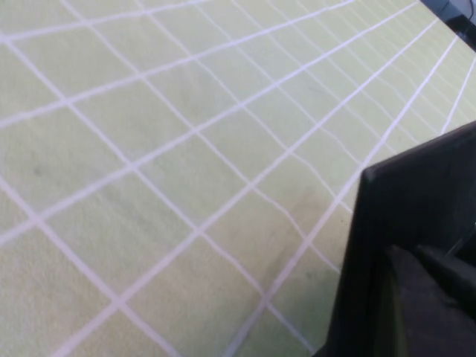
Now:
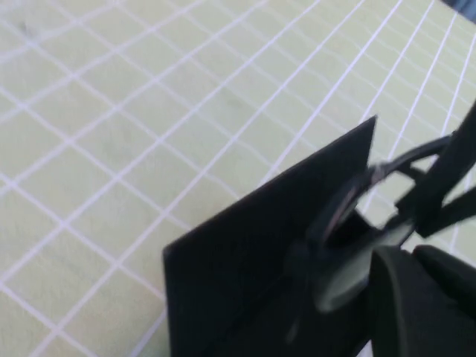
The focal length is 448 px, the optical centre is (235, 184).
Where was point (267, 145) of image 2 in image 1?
[352, 137]
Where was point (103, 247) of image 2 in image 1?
[179, 205]
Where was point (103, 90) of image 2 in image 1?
[179, 30]
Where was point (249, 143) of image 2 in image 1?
[334, 131]
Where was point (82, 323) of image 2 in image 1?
[151, 300]
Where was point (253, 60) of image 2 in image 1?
[329, 51]
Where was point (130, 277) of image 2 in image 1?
[212, 250]
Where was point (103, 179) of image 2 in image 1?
[179, 125]
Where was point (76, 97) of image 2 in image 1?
[150, 28]
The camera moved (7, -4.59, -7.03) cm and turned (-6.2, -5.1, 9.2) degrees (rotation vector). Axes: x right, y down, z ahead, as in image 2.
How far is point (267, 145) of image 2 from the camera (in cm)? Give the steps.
Match in image 1: (352, 137)
Lens distortion: small
With the camera's turn undone = (352, 137) rotated by (6.2, 5.1, -9.2) degrees = (385, 63)
Disparity in x = 385 - 267 = 118 px
Pixels from centre = 385 - 235 = 150 px
Depth = (focal length * move right - pixels from centre * move ahead) / disparity = (448 * 7 - 150 * (-7.03)) / 118 = (3136 - (-1054.5)) / 118 = 4190.5 / 118 = 35.5 cm
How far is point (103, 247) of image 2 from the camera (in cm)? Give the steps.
Match in image 1: (179, 205)
Lens distortion: small
With the camera's turn undone = (179, 205) rotated by (6.2, 5.1, -9.2) degrees = (219, 162)
Disparity in x = 219 - 103 = 116 px
Pixels from centre = 219 - 235 = -16 px
Depth = (focal length * move right - pixels from centre * move ahead) / disparity = (448 * 7 - (-16) * (-7.03)) / 116 = (3136 - 112.48) / 116 = 3023.52 / 116 = 26.1 cm
